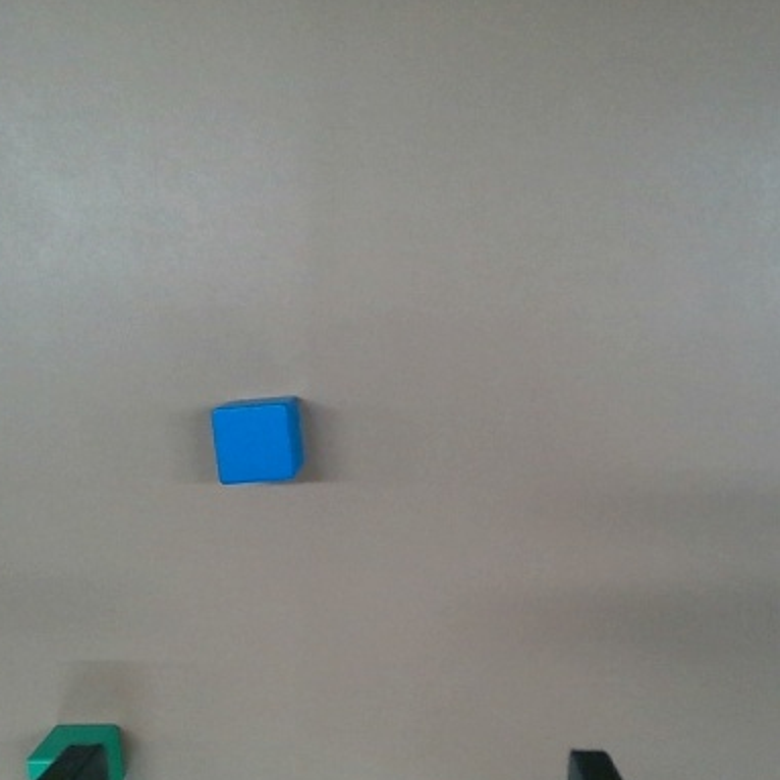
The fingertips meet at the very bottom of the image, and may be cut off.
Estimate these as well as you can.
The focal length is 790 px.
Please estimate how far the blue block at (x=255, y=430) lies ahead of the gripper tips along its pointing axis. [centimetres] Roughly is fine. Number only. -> 35
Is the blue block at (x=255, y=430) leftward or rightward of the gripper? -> left
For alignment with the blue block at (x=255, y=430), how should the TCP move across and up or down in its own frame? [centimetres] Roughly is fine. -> 8 to the left, 5 up
